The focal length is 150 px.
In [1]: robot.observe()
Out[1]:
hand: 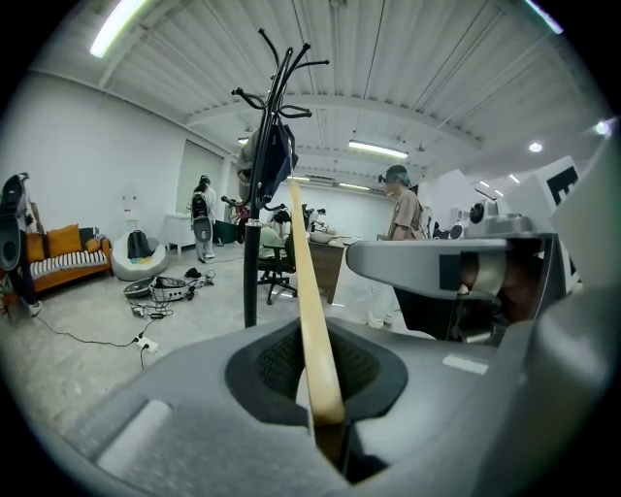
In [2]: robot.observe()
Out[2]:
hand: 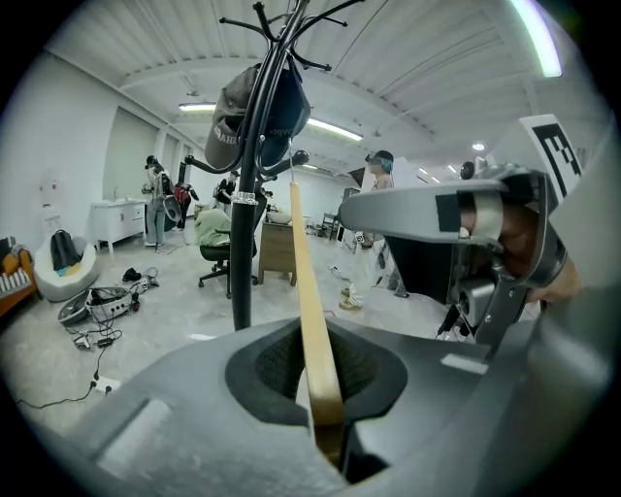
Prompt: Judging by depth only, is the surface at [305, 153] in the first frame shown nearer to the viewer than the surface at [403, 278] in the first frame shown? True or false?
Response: False.

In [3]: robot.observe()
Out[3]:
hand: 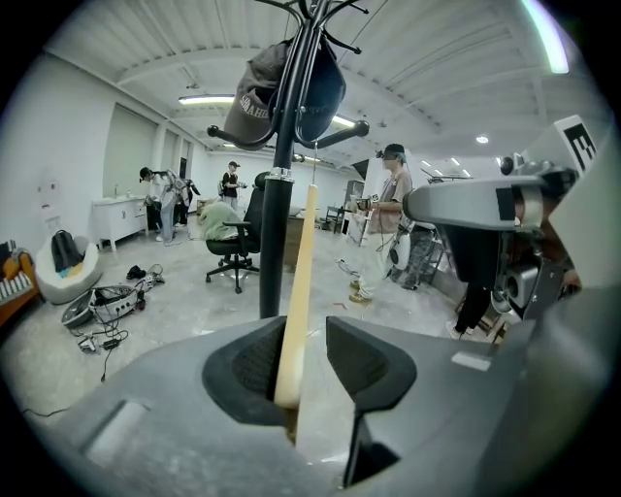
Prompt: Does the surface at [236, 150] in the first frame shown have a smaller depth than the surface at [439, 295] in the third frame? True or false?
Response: False.

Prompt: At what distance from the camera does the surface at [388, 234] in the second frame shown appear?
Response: Around 0.09 m.

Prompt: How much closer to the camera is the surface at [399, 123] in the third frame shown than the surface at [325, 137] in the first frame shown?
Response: 0.73 m.

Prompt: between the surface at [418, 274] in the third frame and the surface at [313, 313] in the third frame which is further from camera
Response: The surface at [418, 274] in the third frame.

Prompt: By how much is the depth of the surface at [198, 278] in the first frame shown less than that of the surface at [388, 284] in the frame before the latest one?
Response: 0.61 m.

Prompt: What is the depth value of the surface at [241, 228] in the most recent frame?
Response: Around 1.24 m.

